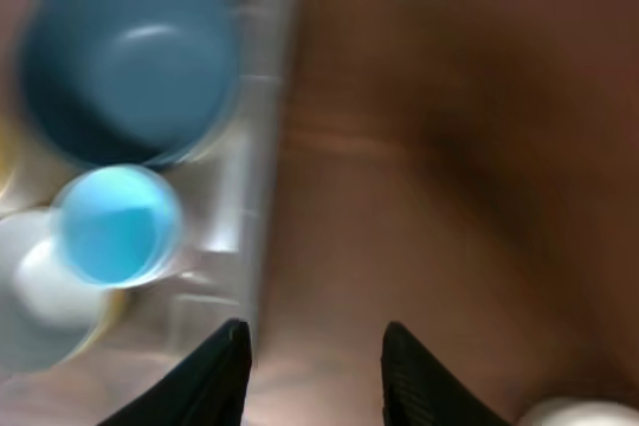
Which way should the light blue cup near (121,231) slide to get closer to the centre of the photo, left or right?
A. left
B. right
B
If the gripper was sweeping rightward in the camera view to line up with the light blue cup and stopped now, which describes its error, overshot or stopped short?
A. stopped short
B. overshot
B
